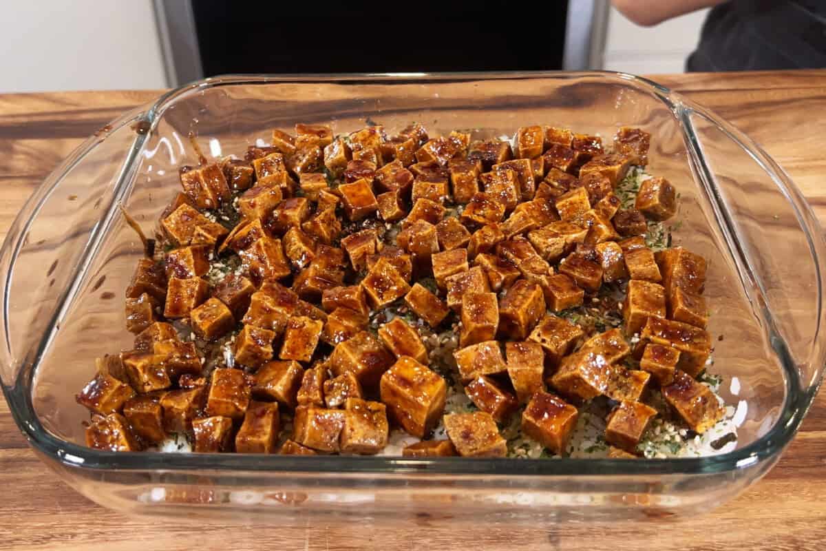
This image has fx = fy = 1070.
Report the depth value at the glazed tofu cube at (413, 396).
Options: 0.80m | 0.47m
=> 0.47m
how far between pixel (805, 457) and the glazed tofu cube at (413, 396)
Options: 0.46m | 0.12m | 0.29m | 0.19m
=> 0.19m
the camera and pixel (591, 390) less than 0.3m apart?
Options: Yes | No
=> No
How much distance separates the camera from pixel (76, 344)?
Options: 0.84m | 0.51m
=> 0.51m
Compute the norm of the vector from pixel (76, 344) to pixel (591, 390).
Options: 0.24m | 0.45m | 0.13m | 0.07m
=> 0.24m
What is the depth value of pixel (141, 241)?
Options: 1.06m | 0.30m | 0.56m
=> 0.56m
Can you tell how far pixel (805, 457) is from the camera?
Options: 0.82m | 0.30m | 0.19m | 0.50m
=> 0.50m
